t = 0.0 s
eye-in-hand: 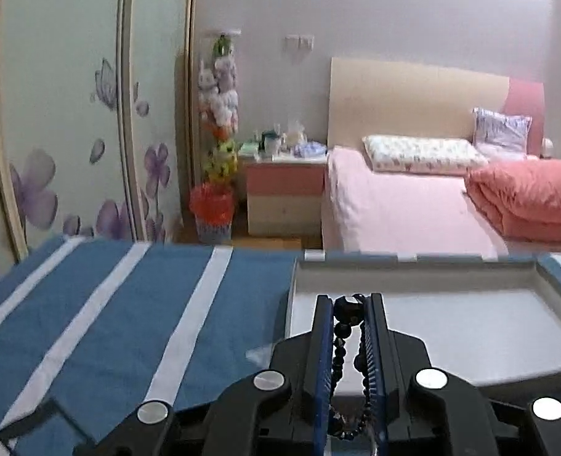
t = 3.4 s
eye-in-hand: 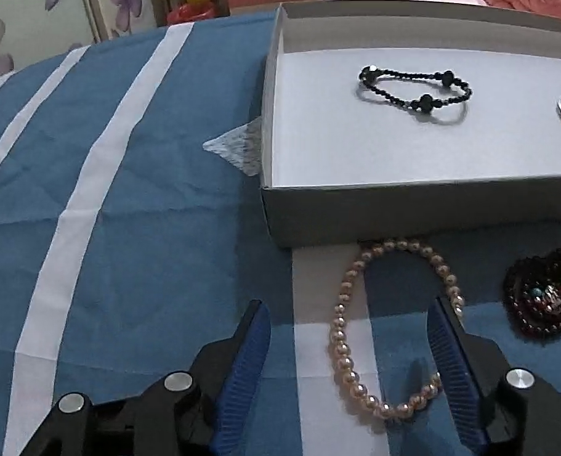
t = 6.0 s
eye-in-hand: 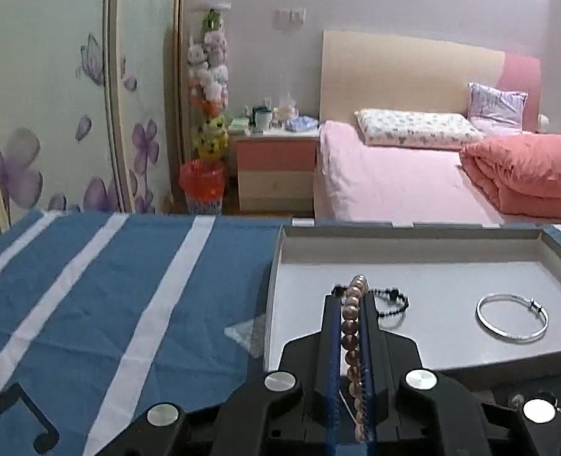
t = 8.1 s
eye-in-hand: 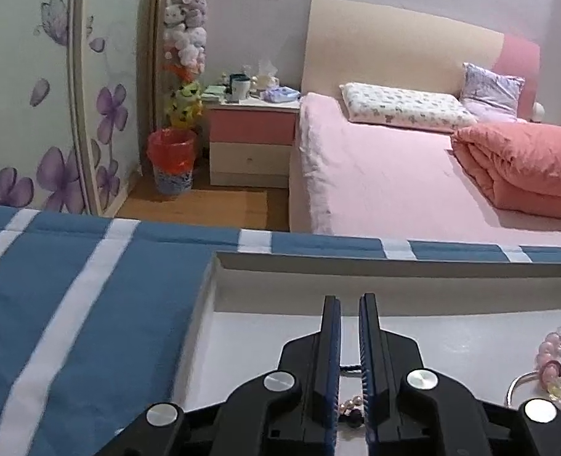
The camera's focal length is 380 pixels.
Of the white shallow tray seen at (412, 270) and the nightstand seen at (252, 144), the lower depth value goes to the white shallow tray.
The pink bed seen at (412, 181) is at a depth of 1.19 meters.
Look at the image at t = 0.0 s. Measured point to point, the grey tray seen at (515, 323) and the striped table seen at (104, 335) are 0.44 meters apart.
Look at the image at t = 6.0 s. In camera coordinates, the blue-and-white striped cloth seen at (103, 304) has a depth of 0.34 meters.
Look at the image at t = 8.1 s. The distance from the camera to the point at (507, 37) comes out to 1.76 meters.
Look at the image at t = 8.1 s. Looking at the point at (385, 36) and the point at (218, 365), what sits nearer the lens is the point at (218, 365).
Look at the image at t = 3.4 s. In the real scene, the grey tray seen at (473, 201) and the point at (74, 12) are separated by 1.46 meters, point to point.
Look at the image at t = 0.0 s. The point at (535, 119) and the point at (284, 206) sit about 1.75 meters from each other.
